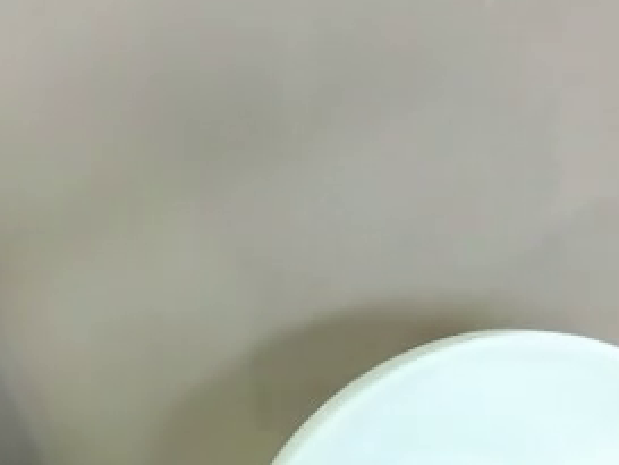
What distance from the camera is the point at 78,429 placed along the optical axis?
0.172 meters

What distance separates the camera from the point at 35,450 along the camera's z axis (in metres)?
0.169

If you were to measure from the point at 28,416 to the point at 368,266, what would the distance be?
0.275 feet

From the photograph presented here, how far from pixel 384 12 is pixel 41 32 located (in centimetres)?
7.9

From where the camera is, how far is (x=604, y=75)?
204 mm

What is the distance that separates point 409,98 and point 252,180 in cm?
4.2

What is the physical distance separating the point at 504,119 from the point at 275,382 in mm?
84

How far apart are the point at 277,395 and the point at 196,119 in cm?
6.4

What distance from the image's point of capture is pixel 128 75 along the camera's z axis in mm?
176

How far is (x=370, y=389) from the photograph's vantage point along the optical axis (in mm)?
152

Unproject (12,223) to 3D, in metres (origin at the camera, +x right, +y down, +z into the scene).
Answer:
(-0.064, -0.003, 0.170)

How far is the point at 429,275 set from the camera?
0.192 meters

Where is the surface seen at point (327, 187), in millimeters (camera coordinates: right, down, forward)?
(4, -10, 186)

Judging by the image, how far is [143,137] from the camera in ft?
0.580

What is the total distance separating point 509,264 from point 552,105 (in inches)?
1.63

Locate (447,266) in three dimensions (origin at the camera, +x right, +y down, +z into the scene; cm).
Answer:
(3.3, 0.8, 19.3)

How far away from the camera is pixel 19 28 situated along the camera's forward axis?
6.71 inches

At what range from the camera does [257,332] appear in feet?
0.597
